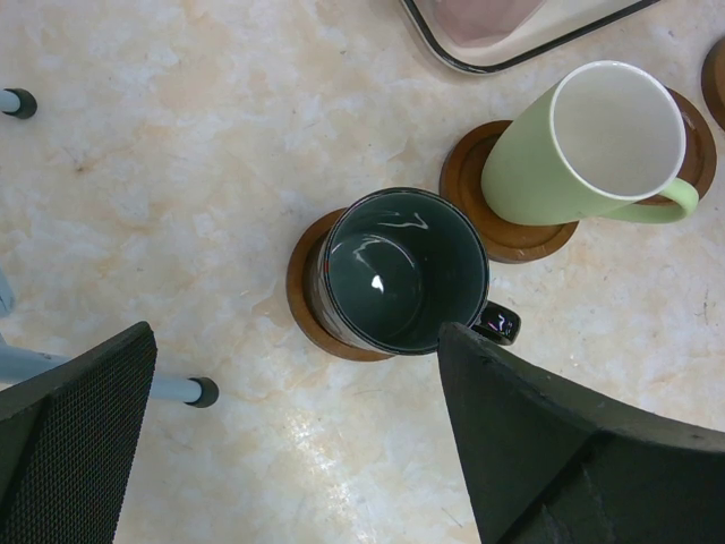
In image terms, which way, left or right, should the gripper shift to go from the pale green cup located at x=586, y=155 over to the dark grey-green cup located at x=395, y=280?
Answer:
Left.
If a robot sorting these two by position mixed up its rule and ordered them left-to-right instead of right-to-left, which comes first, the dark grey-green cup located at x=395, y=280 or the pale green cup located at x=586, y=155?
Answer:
The dark grey-green cup.
